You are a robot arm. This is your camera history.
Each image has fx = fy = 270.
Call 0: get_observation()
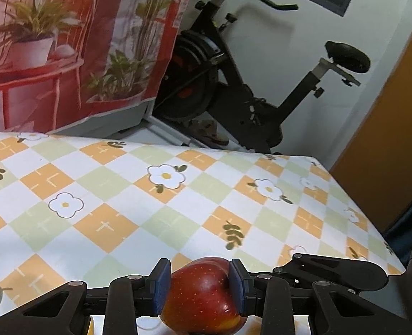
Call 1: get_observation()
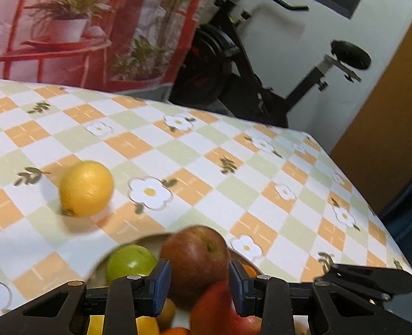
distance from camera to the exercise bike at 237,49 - 1287 mm
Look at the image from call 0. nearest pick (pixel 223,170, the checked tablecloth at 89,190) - the checked tablecloth at 89,190
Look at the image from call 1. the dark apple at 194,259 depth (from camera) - 203 mm
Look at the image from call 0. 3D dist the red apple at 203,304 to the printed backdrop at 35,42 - 784 mm
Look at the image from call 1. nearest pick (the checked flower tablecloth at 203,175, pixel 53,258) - pixel 53,258
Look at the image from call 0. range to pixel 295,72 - 1294 mm
